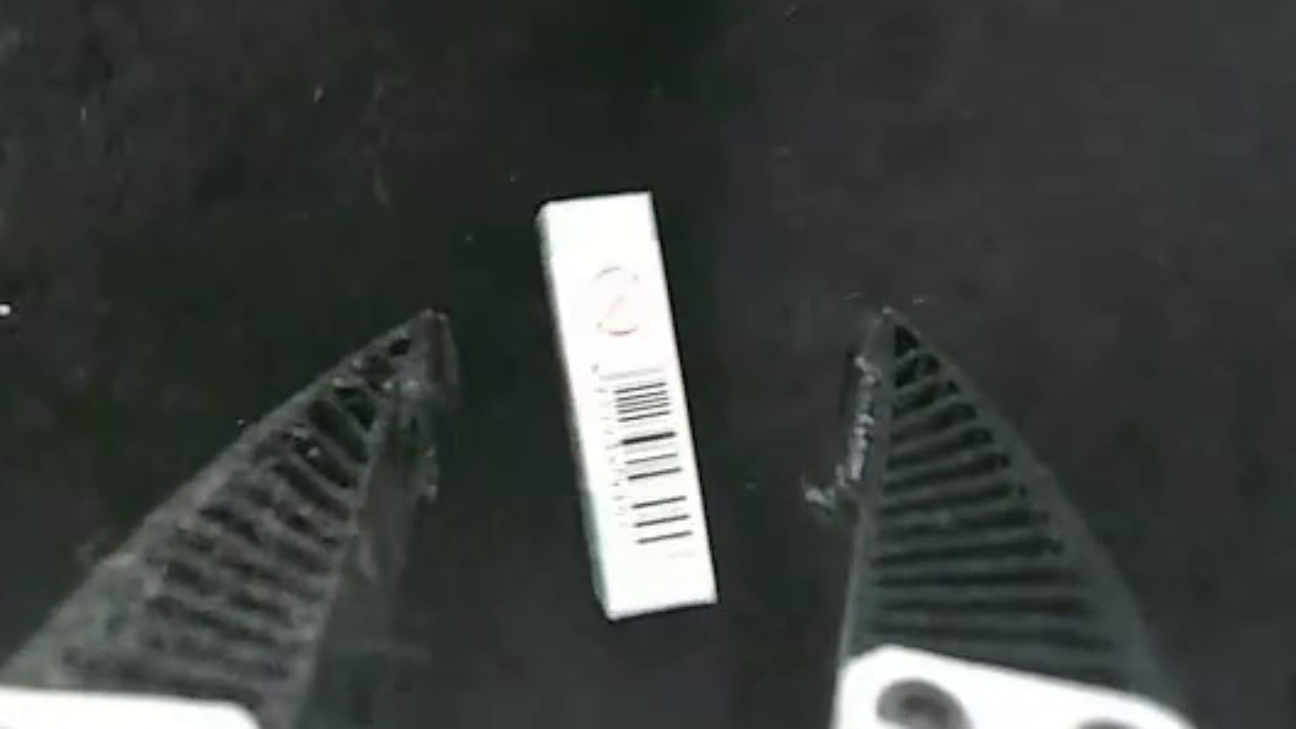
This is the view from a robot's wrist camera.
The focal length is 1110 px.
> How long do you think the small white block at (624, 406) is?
6.1cm.
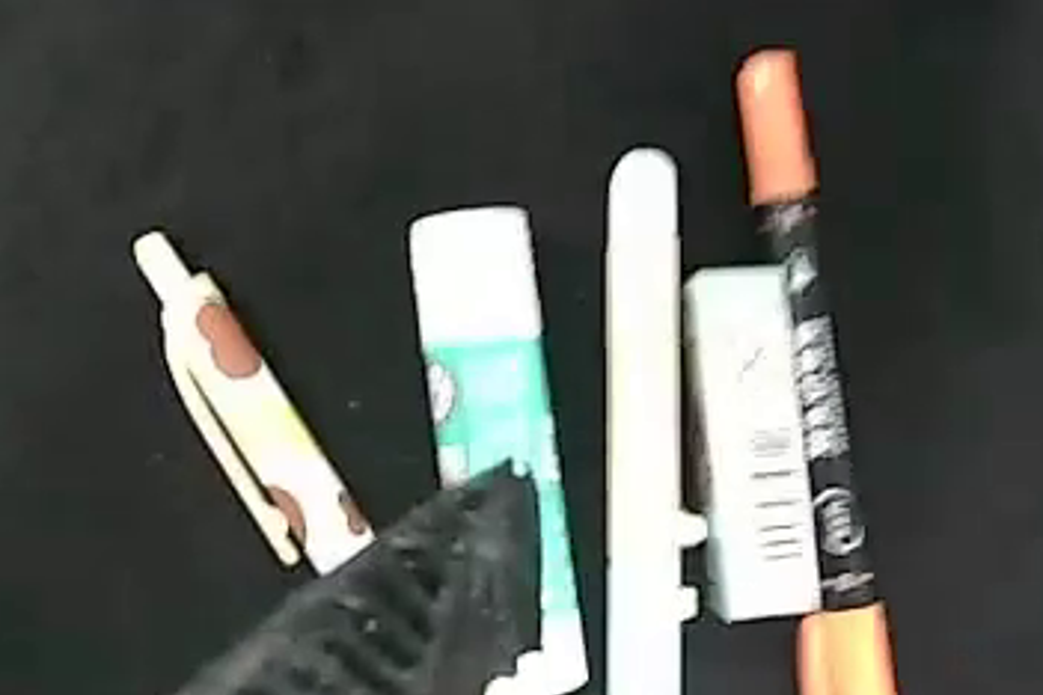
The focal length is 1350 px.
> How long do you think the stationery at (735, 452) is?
6.1cm.
